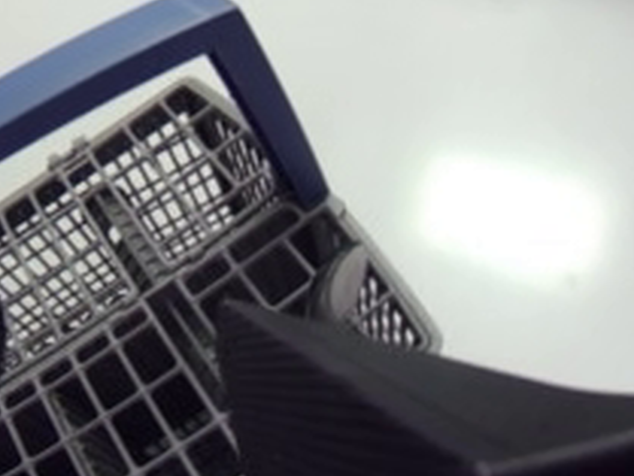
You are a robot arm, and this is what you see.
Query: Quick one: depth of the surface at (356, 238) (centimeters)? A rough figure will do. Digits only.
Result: 22
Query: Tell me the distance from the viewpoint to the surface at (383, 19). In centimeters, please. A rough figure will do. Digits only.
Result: 43
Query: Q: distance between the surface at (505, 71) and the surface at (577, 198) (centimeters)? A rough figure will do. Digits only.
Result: 9
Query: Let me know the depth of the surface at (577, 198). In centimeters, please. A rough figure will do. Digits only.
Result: 34
